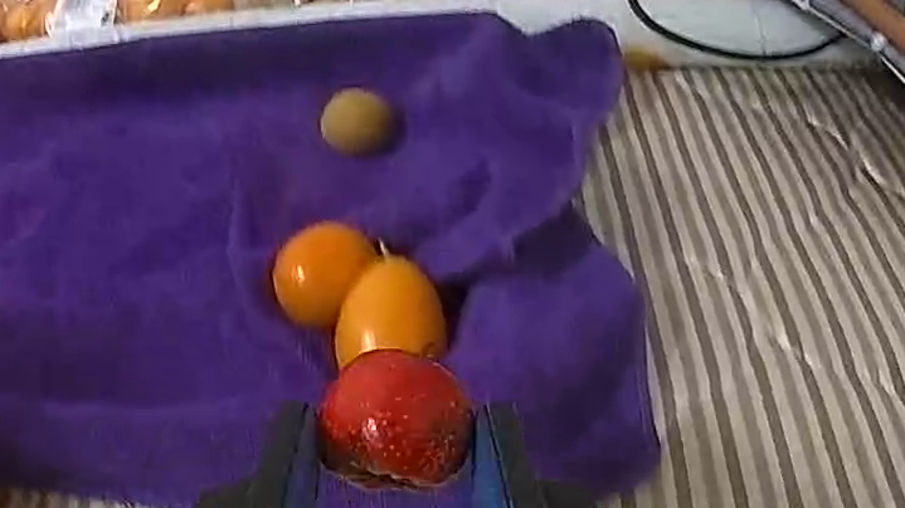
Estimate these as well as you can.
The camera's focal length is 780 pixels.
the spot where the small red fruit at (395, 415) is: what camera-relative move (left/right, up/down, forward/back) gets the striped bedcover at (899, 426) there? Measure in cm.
15.3 to the left / 3.3 up / 8.1 back
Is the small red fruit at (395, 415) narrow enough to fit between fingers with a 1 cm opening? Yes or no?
no
